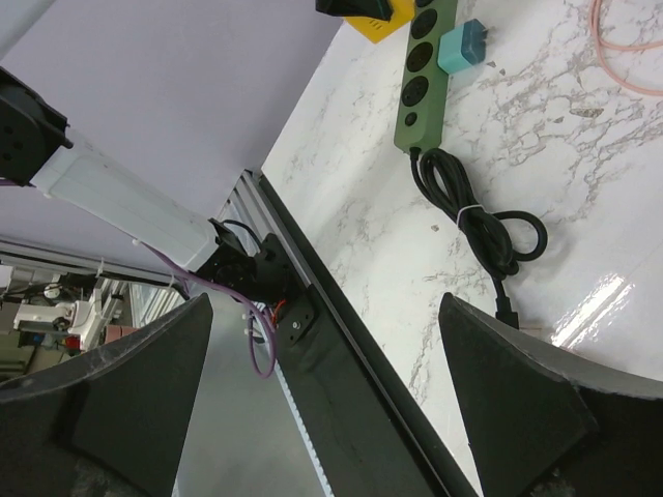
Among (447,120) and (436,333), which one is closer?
(436,333)

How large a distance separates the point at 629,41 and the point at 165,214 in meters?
0.467

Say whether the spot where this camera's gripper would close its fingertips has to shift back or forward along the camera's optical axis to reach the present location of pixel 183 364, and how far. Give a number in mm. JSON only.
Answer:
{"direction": "back", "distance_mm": 28}

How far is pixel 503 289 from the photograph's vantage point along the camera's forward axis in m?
0.348

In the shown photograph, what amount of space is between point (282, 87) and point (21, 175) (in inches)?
19.73

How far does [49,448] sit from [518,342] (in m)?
0.097

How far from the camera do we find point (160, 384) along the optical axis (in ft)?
0.342

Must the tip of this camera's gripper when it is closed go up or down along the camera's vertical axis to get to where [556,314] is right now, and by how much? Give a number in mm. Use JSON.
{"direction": "down", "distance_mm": 31}

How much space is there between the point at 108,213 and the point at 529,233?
414 millimetres

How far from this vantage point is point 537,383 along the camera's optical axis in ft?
0.261

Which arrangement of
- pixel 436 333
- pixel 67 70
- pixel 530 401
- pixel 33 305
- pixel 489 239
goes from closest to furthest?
pixel 530 401 < pixel 489 239 < pixel 436 333 < pixel 67 70 < pixel 33 305

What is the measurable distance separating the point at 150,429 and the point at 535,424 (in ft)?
0.287

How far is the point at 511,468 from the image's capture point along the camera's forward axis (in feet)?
0.302

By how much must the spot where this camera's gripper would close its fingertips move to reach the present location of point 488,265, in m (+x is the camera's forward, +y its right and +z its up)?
(0.189, 0.135, 0.007)

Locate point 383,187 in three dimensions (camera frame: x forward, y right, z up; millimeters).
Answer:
(505, 68, 77)

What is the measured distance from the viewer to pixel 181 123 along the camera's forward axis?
28.36 inches

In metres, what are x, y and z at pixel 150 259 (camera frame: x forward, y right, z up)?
(0.850, -0.376, -0.021)

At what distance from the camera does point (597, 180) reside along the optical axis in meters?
0.321

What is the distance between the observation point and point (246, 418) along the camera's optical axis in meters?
0.605

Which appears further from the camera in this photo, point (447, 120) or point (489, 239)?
point (447, 120)

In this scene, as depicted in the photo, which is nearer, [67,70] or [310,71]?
[67,70]

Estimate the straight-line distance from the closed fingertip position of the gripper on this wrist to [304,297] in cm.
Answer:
41.3

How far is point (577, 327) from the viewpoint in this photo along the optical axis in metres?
0.306

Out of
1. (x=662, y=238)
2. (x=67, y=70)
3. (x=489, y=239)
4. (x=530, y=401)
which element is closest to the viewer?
(x=530, y=401)

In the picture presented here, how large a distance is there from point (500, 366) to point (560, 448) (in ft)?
0.084

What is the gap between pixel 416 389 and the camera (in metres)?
0.400

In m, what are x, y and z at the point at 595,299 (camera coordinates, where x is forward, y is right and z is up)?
(0.302, 0.200, -0.038)
